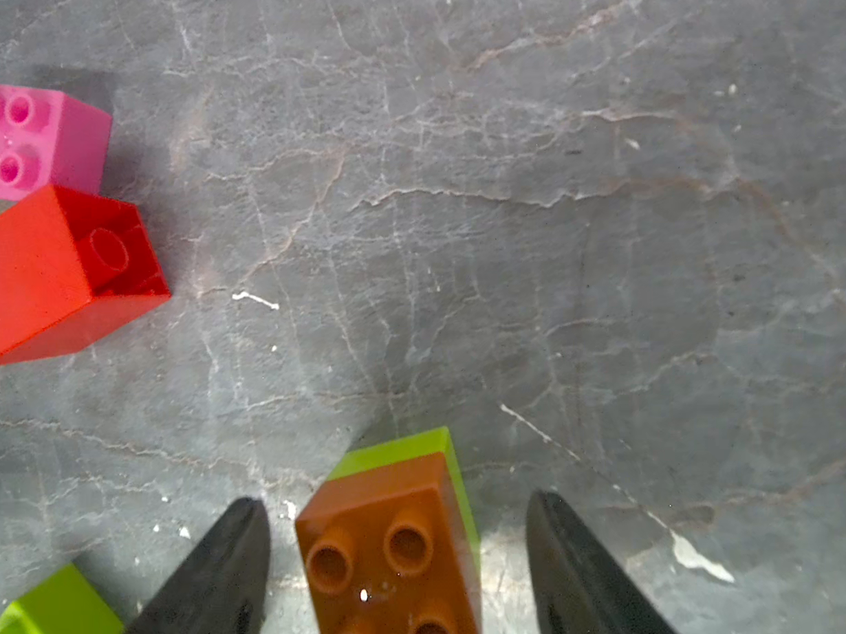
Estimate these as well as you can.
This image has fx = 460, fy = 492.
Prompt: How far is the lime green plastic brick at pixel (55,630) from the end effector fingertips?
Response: 112mm

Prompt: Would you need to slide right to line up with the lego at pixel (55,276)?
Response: no

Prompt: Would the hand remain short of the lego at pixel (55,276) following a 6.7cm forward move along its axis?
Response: no

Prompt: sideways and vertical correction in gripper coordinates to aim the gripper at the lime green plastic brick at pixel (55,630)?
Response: left: 96mm / down: 57mm

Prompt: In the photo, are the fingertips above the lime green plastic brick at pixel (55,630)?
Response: yes

